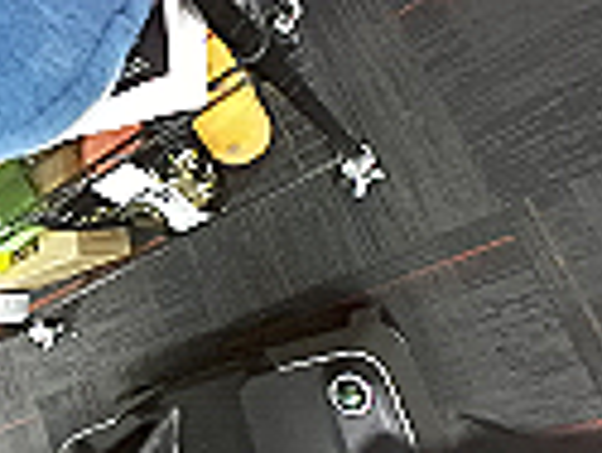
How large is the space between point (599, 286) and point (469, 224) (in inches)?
8.62

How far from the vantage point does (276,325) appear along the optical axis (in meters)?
0.908

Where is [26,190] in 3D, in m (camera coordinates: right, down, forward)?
(-0.298, -0.040, 0.424)

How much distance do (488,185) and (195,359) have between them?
71.8 centimetres

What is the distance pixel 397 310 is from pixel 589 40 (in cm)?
56.7

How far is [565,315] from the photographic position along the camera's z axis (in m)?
0.768

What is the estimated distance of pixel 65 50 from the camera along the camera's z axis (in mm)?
185

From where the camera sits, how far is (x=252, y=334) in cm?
92.6

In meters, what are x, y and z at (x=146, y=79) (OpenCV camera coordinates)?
(-0.099, -0.094, 0.260)

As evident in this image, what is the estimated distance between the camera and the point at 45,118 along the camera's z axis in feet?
0.638

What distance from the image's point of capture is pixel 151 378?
3.269ft

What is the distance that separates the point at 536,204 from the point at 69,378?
1160 millimetres

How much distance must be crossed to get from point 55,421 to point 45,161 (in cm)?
95.7

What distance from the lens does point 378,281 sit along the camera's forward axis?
0.858 metres

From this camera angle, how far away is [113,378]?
1.025 metres

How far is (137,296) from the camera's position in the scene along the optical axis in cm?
101.5

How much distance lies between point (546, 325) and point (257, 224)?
567 millimetres

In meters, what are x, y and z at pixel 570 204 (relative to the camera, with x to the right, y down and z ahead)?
(0.453, -0.037, 0.772)
